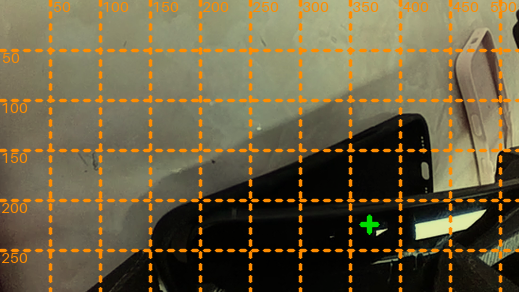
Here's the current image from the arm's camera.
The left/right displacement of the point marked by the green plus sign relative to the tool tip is 2.4 centimetres right.
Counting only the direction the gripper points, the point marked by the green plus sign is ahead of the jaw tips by 1.4 centimetres.
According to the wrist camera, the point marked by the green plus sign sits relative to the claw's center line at 0.5 centimetres up.
